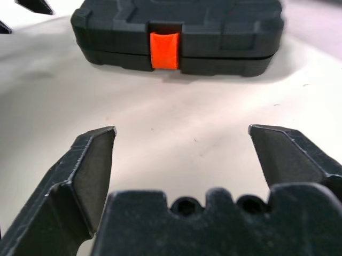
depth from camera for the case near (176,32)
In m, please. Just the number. 0.198
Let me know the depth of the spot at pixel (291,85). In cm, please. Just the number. 20.3
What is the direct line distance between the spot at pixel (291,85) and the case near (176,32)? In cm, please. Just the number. 12.2
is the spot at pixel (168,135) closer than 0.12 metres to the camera No.
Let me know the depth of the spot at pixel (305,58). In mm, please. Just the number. 224
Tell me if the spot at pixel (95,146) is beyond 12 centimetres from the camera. No.
